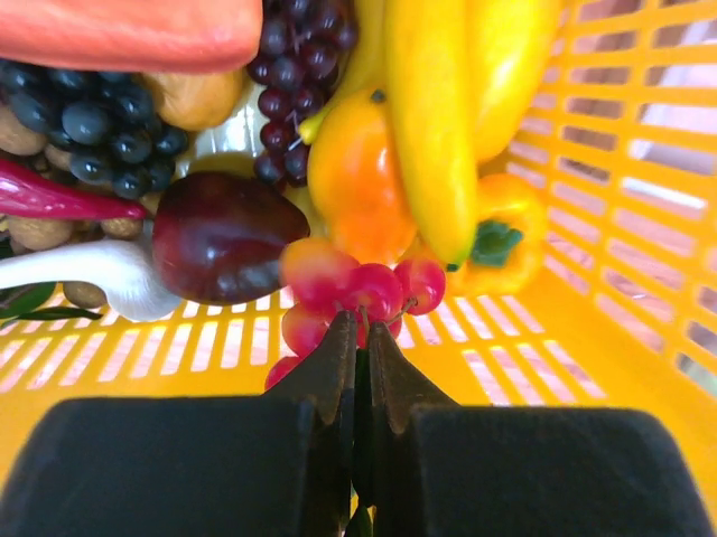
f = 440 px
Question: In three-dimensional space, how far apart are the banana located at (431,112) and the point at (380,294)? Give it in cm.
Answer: It's about 8.5 centimetres.

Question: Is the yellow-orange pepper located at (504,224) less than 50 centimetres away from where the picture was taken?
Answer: Yes

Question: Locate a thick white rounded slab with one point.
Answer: I can't spot any thick white rounded slab.

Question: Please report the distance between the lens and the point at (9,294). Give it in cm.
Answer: Depth: 22.6 centimetres.

